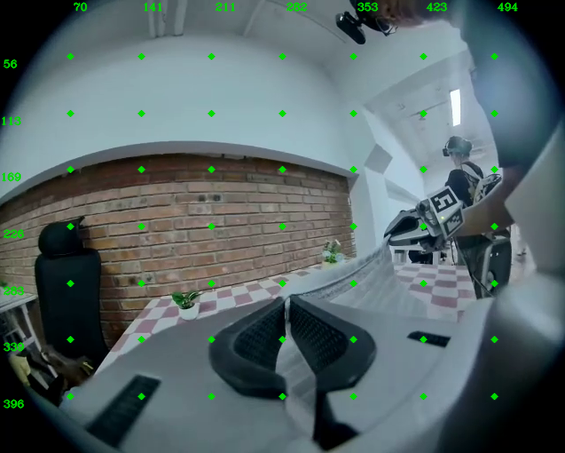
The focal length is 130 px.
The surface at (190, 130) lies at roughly 45.8cm from the camera.
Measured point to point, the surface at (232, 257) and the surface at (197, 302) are 26.5cm apart.
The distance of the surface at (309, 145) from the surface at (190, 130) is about 67.7cm.
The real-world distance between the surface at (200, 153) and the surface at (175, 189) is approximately 23.3cm.
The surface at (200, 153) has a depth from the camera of 59.6cm.
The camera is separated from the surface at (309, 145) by 77.6cm.
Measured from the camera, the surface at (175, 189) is 53.4cm away.
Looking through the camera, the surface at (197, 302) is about 43.6cm away.
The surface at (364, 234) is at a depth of 103.8cm.
